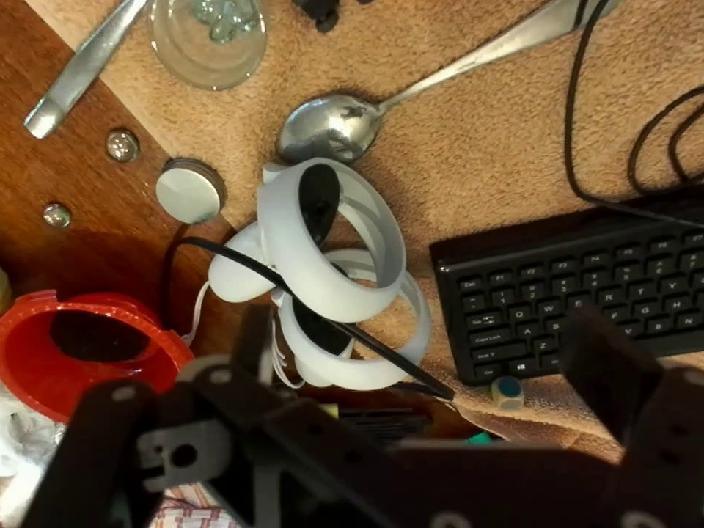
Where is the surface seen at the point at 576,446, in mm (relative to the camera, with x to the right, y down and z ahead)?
(177, 145, 441)

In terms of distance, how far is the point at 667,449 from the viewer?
9.0 centimetres

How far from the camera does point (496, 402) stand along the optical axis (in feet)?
1.363

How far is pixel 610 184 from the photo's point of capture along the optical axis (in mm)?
337

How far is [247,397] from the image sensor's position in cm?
10.6

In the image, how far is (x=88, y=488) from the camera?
8.0 cm

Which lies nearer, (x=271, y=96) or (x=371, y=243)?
(x=271, y=96)

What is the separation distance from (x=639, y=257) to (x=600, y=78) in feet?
0.382

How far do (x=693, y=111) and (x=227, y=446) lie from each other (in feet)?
1.034

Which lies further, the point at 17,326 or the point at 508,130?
the point at 17,326

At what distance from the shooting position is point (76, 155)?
12.80 inches

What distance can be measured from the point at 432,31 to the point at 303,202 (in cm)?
11.2

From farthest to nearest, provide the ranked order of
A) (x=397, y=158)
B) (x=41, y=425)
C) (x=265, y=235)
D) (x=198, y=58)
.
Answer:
1. (x=41, y=425)
2. (x=397, y=158)
3. (x=265, y=235)
4. (x=198, y=58)

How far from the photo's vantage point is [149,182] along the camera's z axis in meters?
0.338

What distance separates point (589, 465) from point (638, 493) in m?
0.018

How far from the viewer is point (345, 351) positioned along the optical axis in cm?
32.6

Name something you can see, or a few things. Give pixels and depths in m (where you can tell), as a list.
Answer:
- keyboard (684,286): 0.358 m
- red bowl (23,358): 0.392 m
- black cable (389,357)
- clear glass (184,55)

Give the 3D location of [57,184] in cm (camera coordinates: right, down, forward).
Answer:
(-19.1, -5.2, 33.7)
